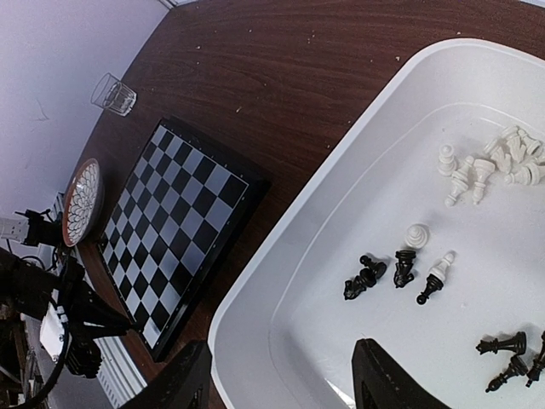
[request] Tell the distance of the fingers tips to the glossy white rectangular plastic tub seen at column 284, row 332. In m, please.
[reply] roughly 0.177m
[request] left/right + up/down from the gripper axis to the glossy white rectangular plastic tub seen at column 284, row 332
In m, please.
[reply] right: 0.005m; down: 0.128m
